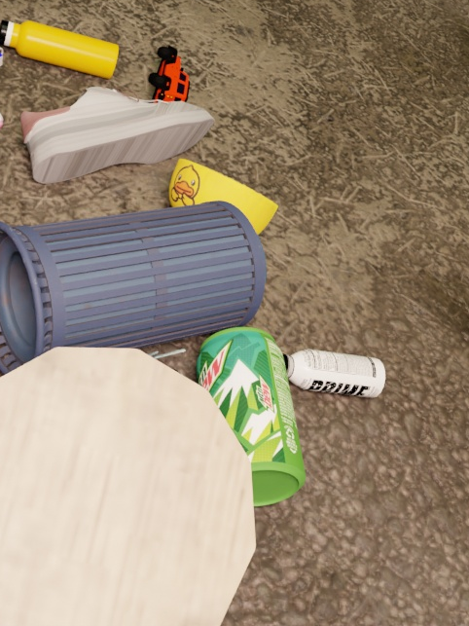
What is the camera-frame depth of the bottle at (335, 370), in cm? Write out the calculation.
Opposite edges: (286, 367), (385, 379)
True size parallel to the image plane ≈ 10.0 cm
Size in the image = √((385 − 286)² + (379 − 367)²) = 100 px
Focal length ≈ 890 px
Distance = focal length × true size ÷ size in the image = 890 × 10.0 ÷ 100 = 89.0 cm
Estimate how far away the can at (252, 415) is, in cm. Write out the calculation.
Opposite edges: (223, 329), (297, 491)
True size parallel to the image plane ≈ 16.0 cm
Size in the image = √((297 − 223)² + (491 − 329)²) = 178 px
Distance = focal length × true size ÷ size in the image = 890 × 16.0 ÷ 178 = 80.0 cm
